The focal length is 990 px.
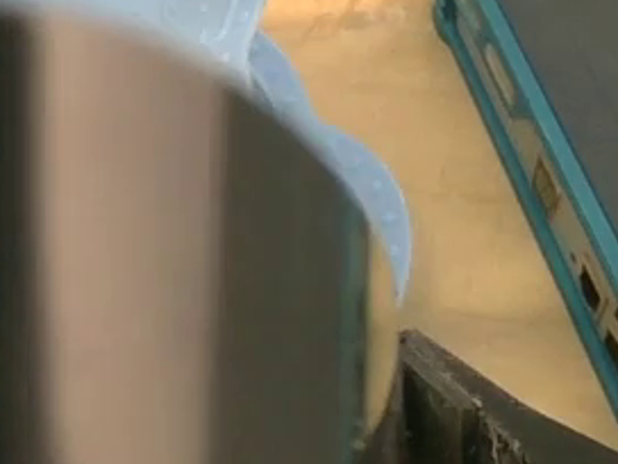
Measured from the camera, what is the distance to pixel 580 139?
0.921 feet

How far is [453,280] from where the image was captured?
0.996ft

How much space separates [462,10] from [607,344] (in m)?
0.12

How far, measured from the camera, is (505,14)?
1.022 ft

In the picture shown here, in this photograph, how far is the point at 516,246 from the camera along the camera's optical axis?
31.1 cm

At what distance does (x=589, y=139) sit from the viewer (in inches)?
11.05

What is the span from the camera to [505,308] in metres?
0.30

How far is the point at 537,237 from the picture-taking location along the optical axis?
1.020 feet

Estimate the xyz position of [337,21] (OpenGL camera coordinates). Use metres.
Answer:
(0.009, 0.079, -0.375)

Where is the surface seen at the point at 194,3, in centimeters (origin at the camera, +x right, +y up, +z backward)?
(-2.5, 5.0, -21.4)

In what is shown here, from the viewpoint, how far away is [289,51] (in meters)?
0.37

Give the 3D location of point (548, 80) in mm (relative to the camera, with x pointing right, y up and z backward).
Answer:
(68, 43, -294)

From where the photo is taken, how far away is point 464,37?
0.34 m
